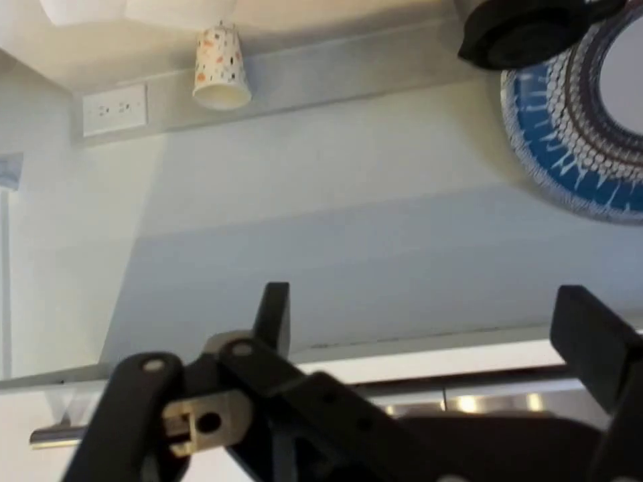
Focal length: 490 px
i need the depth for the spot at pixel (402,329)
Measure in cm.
73.0 cm

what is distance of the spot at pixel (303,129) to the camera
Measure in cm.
82.2 cm

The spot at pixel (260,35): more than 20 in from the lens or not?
yep

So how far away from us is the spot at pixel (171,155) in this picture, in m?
0.860 m

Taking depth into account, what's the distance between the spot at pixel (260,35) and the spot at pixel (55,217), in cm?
48.2 cm

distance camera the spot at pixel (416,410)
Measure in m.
0.390 m

